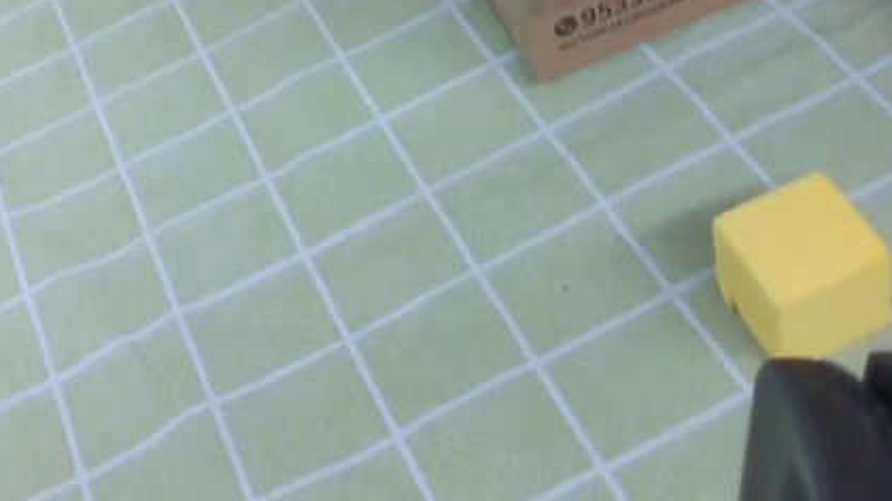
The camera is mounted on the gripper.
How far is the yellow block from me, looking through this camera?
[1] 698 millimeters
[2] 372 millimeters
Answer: 2
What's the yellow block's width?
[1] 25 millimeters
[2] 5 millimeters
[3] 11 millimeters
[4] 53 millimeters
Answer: 4
